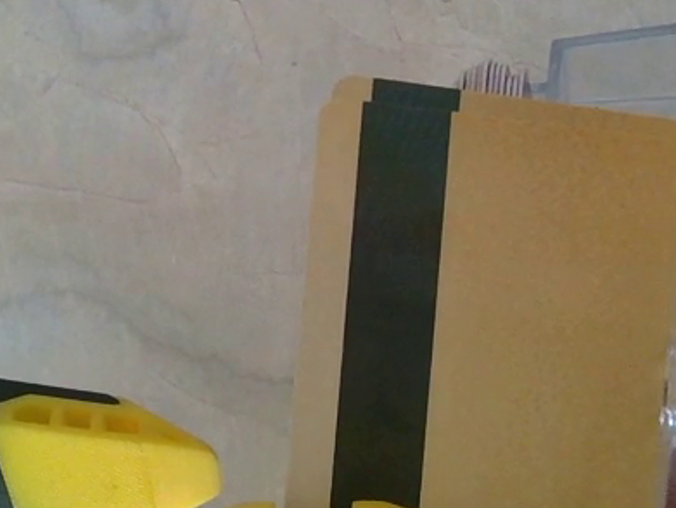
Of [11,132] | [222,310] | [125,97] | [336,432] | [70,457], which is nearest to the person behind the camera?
[336,432]

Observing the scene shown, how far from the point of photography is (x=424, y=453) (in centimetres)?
9.1

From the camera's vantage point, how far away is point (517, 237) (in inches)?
3.71

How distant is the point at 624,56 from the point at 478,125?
118mm

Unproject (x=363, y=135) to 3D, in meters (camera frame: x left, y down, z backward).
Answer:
(-0.003, -0.016, -0.093)

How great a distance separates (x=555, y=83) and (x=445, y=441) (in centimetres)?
13.9

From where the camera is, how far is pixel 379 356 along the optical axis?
9.2 cm

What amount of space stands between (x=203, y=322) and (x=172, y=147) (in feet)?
0.236

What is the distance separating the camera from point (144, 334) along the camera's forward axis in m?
0.272

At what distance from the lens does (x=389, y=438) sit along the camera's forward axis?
3.58 inches

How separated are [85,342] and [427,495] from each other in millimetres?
232

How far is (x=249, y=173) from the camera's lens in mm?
252

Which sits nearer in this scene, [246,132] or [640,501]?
[640,501]

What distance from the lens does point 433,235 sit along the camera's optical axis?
93 mm

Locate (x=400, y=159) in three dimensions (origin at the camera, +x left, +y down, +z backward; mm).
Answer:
(-8, -13, -93)

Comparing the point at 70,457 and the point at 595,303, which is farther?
the point at 70,457

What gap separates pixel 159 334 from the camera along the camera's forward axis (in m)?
0.267

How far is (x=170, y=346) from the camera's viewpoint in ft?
0.866

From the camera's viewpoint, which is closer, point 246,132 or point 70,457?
point 70,457

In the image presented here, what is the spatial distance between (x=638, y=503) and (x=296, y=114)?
0.596 ft

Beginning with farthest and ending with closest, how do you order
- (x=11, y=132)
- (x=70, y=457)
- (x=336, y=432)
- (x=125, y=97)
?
1. (x=11, y=132)
2. (x=125, y=97)
3. (x=70, y=457)
4. (x=336, y=432)

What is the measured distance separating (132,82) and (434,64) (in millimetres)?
136

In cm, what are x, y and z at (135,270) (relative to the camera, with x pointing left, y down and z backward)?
(8.4, 0.7, -27.7)
